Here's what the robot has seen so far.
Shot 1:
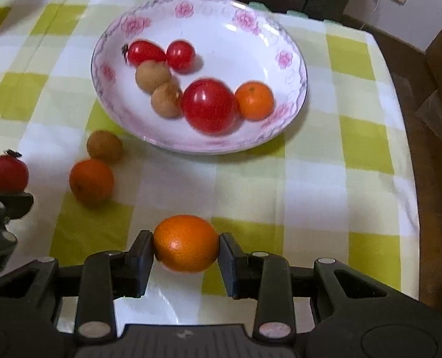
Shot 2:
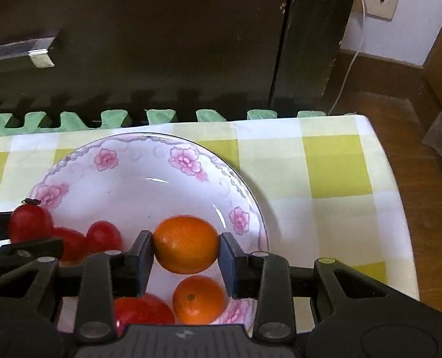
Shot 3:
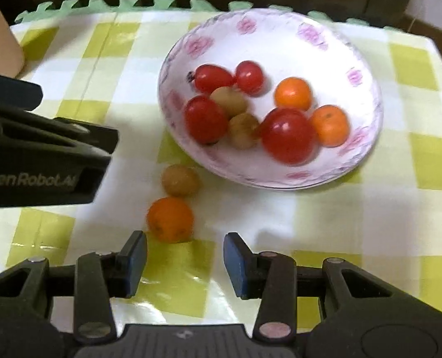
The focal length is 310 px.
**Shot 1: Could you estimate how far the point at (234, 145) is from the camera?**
Roughly 21.7cm from the viewpoint.

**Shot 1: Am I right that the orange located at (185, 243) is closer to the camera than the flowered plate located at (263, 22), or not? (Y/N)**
Y.

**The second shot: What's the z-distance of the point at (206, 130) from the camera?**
Maybe 26.7cm.

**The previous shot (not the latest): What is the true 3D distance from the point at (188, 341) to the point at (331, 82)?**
About 77.2cm.

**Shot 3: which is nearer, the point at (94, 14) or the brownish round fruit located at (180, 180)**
That would be the brownish round fruit located at (180, 180).

